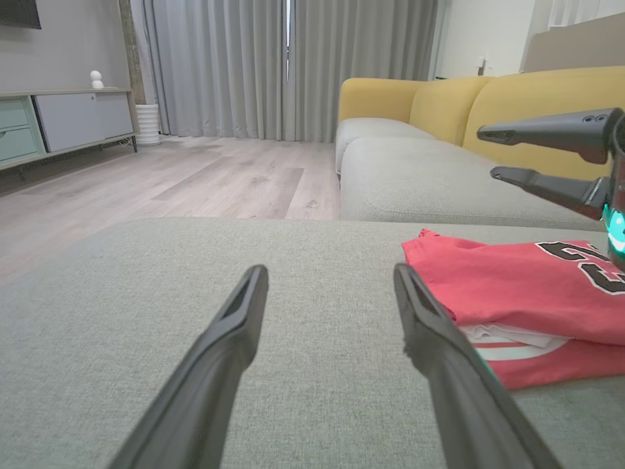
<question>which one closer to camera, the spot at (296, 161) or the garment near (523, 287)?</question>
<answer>The garment near (523, 287).</answer>
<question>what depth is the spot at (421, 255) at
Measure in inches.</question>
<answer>12.0 in.</answer>
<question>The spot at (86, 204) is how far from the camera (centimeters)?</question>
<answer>160.8 cm.</answer>
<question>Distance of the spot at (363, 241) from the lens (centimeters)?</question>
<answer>40.6 cm.</answer>
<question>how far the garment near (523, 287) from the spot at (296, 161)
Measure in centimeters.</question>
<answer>246.8 cm.</answer>
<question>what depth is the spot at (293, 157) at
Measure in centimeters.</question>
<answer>276.5 cm.</answer>
